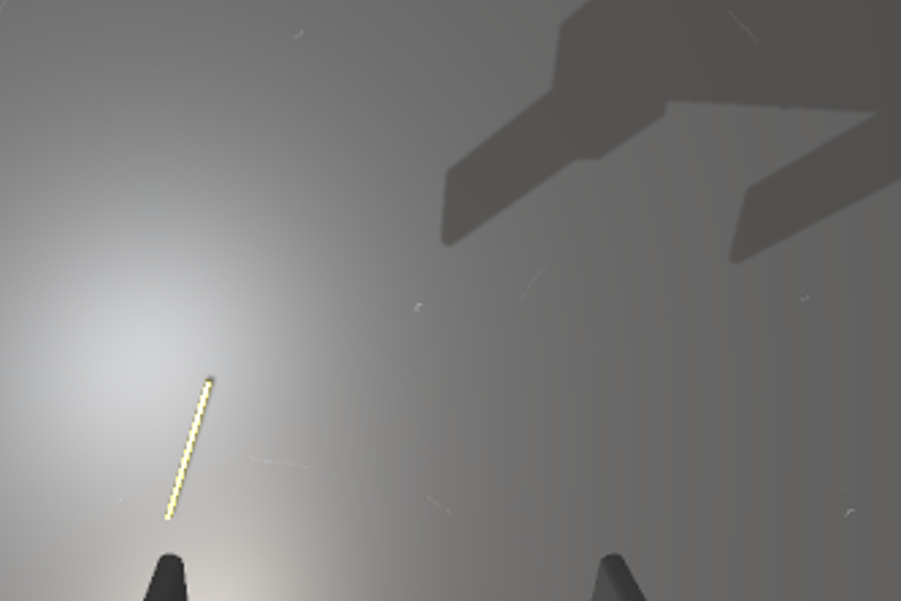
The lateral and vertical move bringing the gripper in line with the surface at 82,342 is 10.8cm left and 0.4cm up.
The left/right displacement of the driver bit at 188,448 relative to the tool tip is 7.2cm left.
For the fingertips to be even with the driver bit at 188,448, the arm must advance 12.4cm.
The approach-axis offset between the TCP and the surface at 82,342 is 13.0cm.
